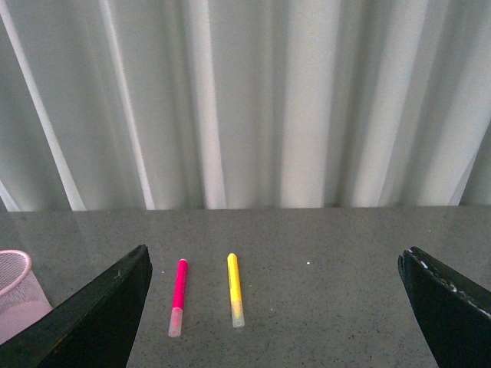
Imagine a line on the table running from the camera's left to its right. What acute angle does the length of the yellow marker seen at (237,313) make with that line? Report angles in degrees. 84°
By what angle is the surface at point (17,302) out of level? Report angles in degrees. 77°
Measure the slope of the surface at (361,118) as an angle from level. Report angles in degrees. 87°
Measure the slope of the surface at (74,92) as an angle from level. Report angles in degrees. 87°
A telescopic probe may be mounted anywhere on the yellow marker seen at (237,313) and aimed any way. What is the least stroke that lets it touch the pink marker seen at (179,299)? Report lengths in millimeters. 64 mm
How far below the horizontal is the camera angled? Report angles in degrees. 28°
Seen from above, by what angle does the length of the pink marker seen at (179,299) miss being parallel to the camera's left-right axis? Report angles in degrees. 85°
